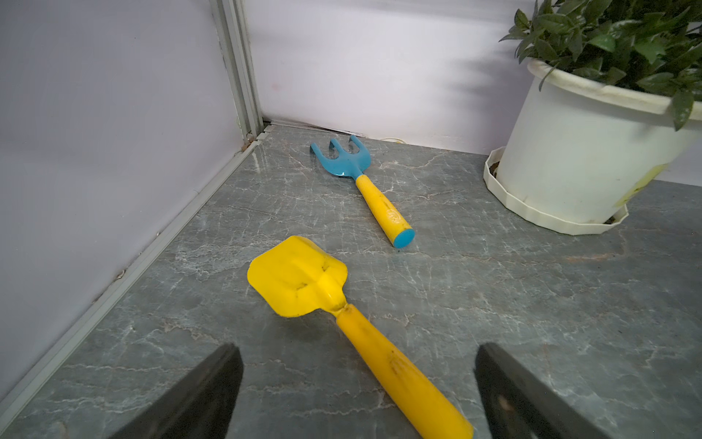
How far must the end effector travel sideways and vertically to aim directly at the potted plant (mm)?

215mm to the right / 65mm up.

How far must the jaws travel forward to reach the level of the yellow shovel (mm)?

Approximately 94mm.

how far sideways is the yellow shovel from the tool tip
Answer in mm.

45mm to the left.

I want to know how far the potted plant is from the camera. Answer in mm.

Approximately 205mm.

